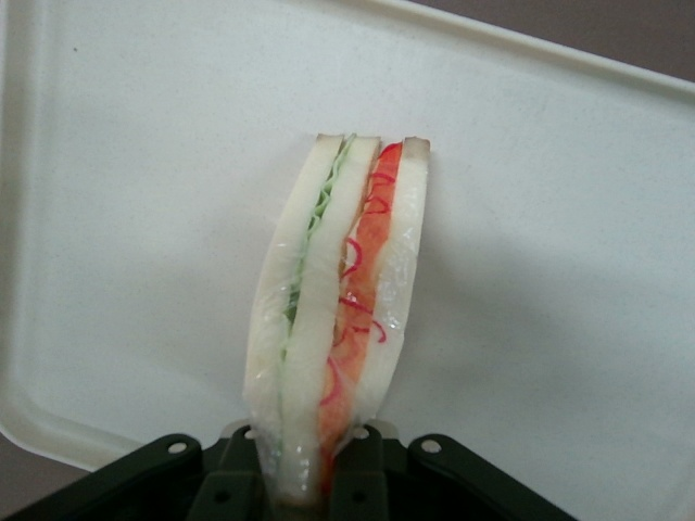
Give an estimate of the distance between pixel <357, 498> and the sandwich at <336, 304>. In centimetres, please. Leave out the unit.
5.2

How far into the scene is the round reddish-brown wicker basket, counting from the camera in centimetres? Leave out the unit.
Round reddish-brown wicker basket not visible

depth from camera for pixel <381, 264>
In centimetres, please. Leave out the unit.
12.9

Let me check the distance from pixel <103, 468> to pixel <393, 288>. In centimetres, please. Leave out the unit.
8.8

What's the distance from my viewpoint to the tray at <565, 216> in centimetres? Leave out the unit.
18.5

